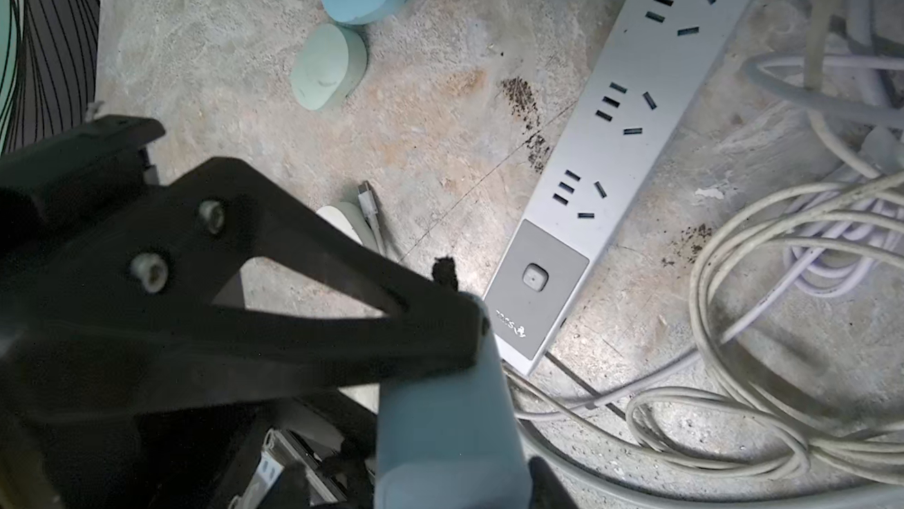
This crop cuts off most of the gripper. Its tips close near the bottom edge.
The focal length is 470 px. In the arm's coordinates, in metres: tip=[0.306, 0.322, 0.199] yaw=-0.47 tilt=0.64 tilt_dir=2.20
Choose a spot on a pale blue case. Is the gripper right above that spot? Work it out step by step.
Pale blue case: pixel (444, 450)
Where the gripper would land: (405, 486)
Error right in the picture ≈ 0.012 m
Error up in the picture ≈ 0.015 m
Picture right, in the arm's axes = (cos(yaw), sin(yaw)) = (cos(-0.47), sin(-0.47)) = (0.892, -0.453)
Picture up, in the arm's axes = (-sin(yaw), cos(yaw)) = (0.453, 0.892)
Move = error right × picture right + error up × picture up = 0.012 × (0.892, -0.453) + 0.015 × (0.453, 0.892) = (0.017, 0.008) m
Target = tip + move = (0.306, 0.322) + (0.017, 0.008) = (0.323, 0.330) m
Distance to move = √(0.017² + 0.008²) = 0.019 m
Lined up (within 0.02 m)? 0.019 < 0.02, so yes
